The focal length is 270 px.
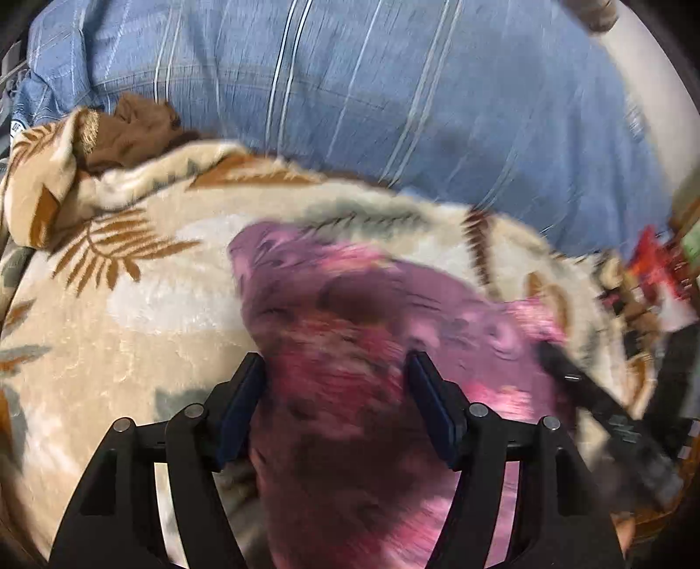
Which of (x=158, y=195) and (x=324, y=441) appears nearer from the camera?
(x=324, y=441)

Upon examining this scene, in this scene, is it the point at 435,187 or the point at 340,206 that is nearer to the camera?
the point at 340,206

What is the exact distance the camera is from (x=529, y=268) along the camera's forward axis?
0.959ft

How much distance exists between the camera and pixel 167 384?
0.115m

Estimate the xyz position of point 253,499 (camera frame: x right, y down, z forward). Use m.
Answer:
(-0.042, 0.105, 0.097)

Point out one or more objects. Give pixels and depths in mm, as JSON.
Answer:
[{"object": "crumpled brown cloth", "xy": [140, 127], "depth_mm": 154}, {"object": "blue striped pillow", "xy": [372, 96], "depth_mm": 215}, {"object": "small purple-and-pink patterned garment", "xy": [350, 315], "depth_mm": 123}]

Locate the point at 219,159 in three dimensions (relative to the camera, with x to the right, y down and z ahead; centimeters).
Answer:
(-11.5, -12.2, 21.9)

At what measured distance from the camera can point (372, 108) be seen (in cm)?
22.4

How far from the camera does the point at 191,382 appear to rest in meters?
0.119

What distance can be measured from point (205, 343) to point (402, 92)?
0.906 feet

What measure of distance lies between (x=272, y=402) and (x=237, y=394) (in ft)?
0.078

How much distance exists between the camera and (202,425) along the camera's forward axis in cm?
6.6

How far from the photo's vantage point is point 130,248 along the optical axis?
0.153m

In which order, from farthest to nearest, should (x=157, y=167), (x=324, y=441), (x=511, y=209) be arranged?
(x=511, y=209)
(x=157, y=167)
(x=324, y=441)

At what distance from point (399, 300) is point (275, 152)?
0.212 m

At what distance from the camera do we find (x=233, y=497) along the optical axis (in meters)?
0.095

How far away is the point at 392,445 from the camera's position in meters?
0.090

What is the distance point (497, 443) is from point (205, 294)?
0.161m
